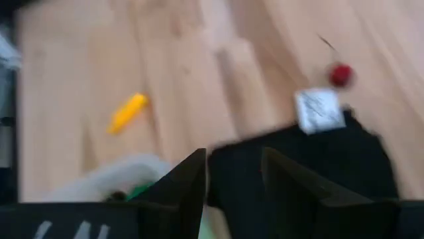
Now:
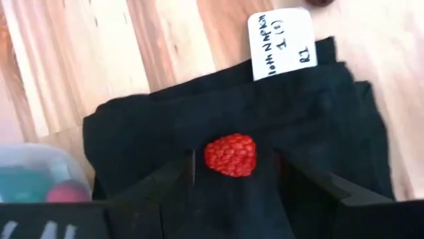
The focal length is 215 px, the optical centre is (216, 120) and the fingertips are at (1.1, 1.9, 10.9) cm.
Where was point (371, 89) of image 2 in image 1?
[380, 140]
